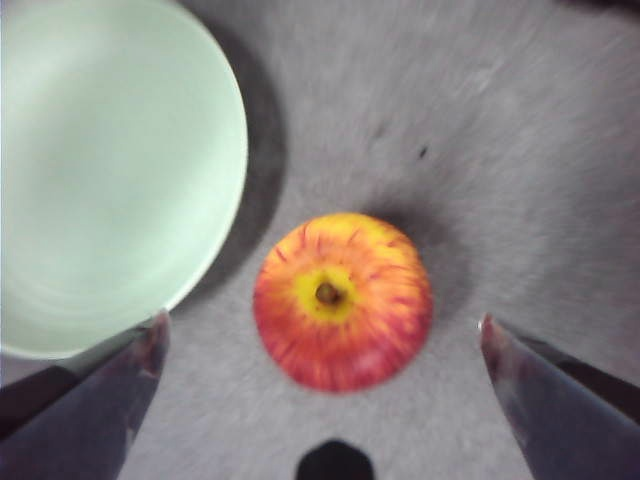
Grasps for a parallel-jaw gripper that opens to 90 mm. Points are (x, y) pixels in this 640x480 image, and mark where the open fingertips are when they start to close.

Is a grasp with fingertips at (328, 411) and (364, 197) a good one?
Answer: Yes

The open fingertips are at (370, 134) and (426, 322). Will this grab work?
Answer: No

